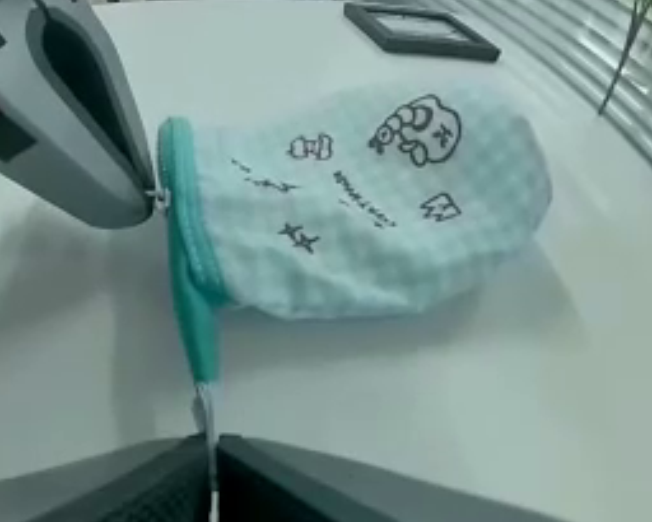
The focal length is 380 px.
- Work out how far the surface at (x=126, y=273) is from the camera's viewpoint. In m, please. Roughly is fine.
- I'd estimate 0.16 m.
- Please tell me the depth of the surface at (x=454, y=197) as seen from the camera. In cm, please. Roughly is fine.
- Maybe 18 cm.
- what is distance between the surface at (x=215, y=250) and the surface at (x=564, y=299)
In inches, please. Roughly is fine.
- That's roughly 8 in.
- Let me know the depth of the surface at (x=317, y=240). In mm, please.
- 154 mm.
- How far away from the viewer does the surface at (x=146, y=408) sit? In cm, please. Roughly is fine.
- Roughly 13 cm.
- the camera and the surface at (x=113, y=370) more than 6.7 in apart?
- no
